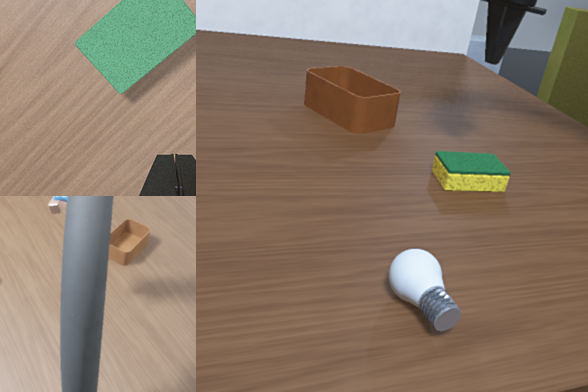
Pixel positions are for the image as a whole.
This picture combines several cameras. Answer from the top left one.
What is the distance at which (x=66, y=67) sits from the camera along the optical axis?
296mm

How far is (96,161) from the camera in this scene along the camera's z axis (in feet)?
1.06

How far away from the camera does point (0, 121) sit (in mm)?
324

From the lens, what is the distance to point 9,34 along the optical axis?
0.29 metres

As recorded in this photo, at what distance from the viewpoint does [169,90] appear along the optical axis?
28.8 cm

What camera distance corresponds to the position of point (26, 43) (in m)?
0.29

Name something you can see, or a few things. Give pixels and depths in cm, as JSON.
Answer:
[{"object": "sponge", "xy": [139, 32], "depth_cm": 24.5}]

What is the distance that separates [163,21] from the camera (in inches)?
9.40
